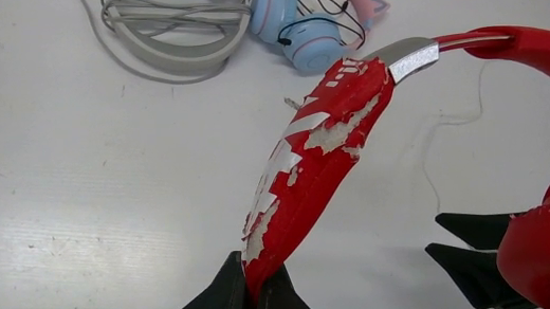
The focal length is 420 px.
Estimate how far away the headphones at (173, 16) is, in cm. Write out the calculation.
True size ≈ 18.9 cm
Edge pixels: (102, 16), (249, 16)
Size in pixels = 249 - 102 = 147 px
Depth = focal length × true size / size in pixels = 420 × 18.9 / 147 = 54.0 cm
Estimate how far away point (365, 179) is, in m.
0.63
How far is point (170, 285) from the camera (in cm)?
52.5
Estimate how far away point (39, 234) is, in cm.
49.3
